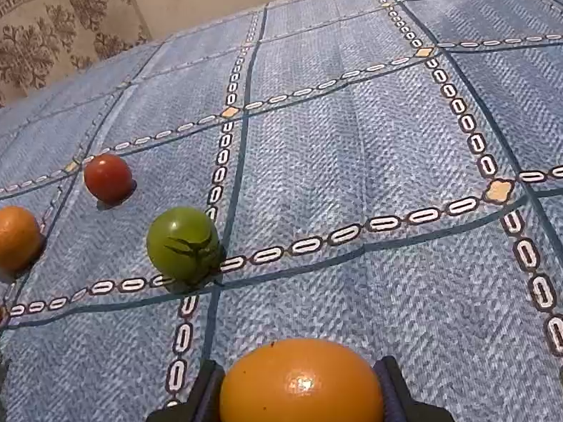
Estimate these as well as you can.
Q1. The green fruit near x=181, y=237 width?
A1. 2.9 centimeters.

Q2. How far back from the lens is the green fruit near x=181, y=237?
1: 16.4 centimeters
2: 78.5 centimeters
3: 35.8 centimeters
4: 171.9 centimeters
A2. 1: 16.4 centimeters

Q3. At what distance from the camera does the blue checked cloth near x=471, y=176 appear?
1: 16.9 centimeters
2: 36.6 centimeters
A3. 1: 16.9 centimeters

